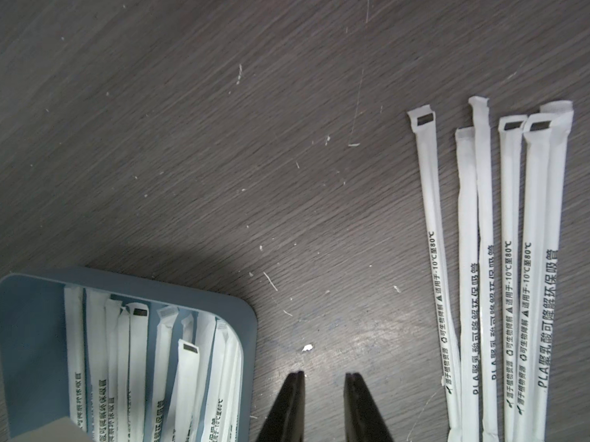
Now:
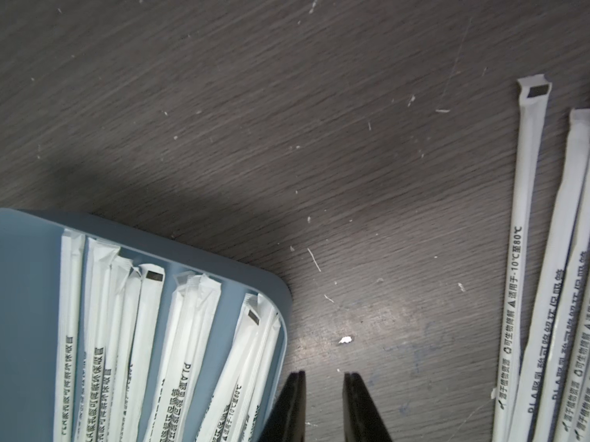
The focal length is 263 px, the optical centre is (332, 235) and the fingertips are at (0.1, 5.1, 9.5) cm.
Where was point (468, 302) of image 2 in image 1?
[405, 301]
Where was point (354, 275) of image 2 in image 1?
[306, 290]
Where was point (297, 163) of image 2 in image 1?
[245, 203]
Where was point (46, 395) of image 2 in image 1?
[64, 427]
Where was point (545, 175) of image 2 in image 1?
[447, 186]
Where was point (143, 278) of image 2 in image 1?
[131, 315]
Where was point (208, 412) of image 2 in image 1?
[198, 426]
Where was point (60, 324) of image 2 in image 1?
[69, 363]
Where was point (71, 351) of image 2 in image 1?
[80, 386]
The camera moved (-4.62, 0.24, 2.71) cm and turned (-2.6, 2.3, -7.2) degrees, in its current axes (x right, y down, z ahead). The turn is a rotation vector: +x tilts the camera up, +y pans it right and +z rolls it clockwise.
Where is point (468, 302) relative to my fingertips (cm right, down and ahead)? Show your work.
Match in image 1: (405, 301)
Lens distortion: small
Corrected for the turn = (405, 301) rotated by (2.6, -2.3, 7.2) degrees = (385, 296)
Disparity in x = 385 - 468 = -83 px
Pixels from centre = 385 - 332 = 53 px
Depth = (focal length * move right - pixels from centre * move ahead) / disparity = (263 * (-4.62) - 53 * 2.71) / (-83) = (-1215.06 - 143.63) / (-83) = -1358.69 / (-83) = 16.4 cm
Right of the camera ~ 8.5 cm
Down from the camera ~ 3.9 cm
From the fingertips = (right, down, depth) - fingertips = (8.5, 3.9, 16.4) - (0.1, 5.1, 9.5) = (8.4, -1.2, 6.9) cm
Between the fingers? no
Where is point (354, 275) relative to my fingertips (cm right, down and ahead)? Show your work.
Match in image 1: (306, 290)
Lens distortion: small
Corrected for the turn = (306, 290) rotated by (2.6, -2.3, 7.2) degrees = (290, 274)
Disparity in x = 290 - 354 = -64 px
Pixels from centre = 290 - 332 = -42 px
Depth = (focal length * move right - pixels from centre * move ahead) / disparity = (263 * (-4.62) - (-42) * 2.71) / (-64) = (-1215.06 - (-113.82)) / (-64) = -1101.24 / (-64) = 17.2 cm
Right of the camera = (x - centre x) * depth / focal length = (354 - 332) * 17.2 / 263 = 1.4 cm
Down from the camera = (y - centre y) * depth / focal length = (275 - 235) * 17.2 / 263 = 2.6 cm
From the fingertips = (right, down, depth) - fingertips = (1.4, 2.6, 17.2) - (0.1, 5.1, 9.5) = (1.3, -2.5, 7.7) cm
Between the fingers? no
